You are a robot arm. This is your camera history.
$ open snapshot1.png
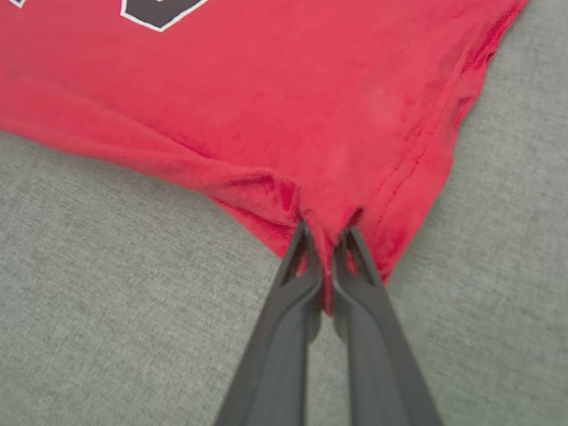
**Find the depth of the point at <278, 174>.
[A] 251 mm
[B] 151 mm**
B

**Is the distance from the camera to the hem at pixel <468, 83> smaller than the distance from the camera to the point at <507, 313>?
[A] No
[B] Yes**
A

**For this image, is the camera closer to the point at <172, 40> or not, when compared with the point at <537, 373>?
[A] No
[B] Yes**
A

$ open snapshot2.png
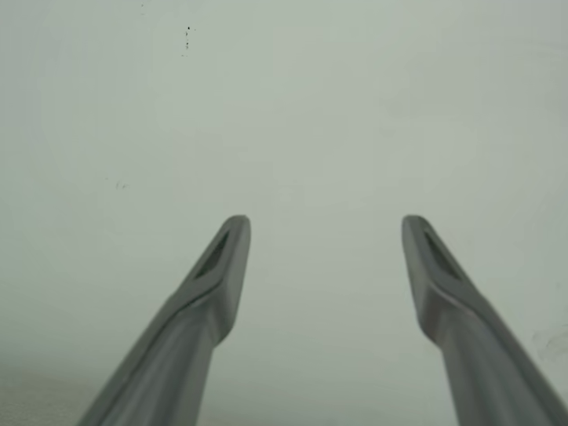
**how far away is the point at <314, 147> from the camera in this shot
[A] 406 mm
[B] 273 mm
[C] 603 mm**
C

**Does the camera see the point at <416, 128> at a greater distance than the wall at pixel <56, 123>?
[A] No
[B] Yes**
A

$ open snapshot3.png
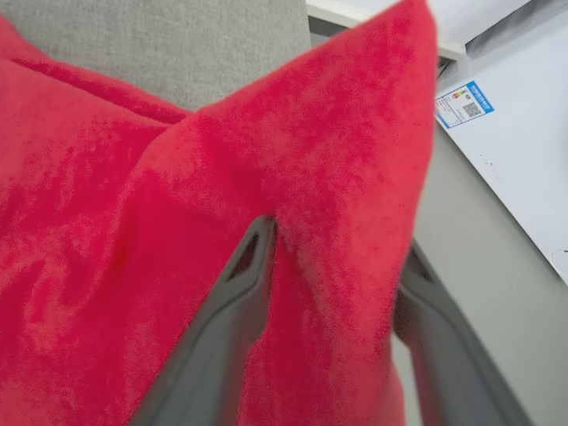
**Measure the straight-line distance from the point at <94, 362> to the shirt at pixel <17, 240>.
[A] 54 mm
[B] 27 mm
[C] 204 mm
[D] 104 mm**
A

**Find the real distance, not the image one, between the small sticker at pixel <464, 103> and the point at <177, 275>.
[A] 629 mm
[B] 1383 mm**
A

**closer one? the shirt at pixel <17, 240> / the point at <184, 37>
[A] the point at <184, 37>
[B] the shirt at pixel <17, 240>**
B

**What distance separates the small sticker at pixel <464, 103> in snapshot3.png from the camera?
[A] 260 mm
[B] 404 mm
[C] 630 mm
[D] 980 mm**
C

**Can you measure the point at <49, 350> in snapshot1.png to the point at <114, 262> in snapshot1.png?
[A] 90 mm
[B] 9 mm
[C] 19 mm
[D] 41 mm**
D

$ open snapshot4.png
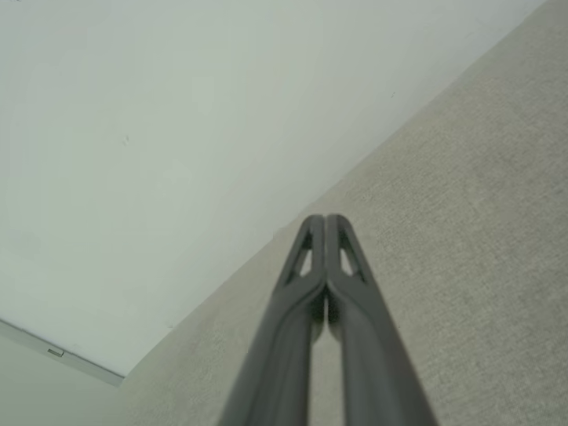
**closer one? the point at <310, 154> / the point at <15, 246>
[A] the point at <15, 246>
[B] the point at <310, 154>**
B

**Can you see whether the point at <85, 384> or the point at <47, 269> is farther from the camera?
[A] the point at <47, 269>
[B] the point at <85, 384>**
B

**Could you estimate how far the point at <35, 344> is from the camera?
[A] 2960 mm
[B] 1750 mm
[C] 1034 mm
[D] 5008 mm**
C

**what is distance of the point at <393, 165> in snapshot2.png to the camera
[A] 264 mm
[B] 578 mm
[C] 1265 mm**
B

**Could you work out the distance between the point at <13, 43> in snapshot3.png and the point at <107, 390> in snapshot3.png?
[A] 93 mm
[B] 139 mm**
B

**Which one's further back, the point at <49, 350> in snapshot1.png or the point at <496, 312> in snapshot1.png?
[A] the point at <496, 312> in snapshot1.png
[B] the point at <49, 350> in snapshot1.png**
B

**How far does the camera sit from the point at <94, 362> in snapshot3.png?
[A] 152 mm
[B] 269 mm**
A

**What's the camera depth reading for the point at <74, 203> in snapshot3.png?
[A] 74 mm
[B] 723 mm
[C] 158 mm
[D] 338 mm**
C

